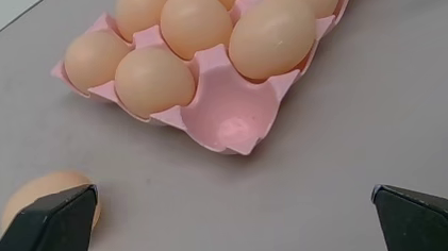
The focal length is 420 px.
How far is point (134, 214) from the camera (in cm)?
21.6
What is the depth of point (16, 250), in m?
0.067
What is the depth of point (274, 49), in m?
0.211
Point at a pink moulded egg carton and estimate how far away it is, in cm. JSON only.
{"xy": [230, 115], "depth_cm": 23.3}
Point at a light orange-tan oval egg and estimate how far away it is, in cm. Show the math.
Location: (197, 22)
Endpoints: (162, 35), (226, 8)
Size in pixels = √((226 − 162)² + (35 − 8)²) = 69 px
True size ≈ 3.9 cm
Depth = focal length × true size ÷ size in pixels = 420 × 3.9 ÷ 69 = 23.7 cm
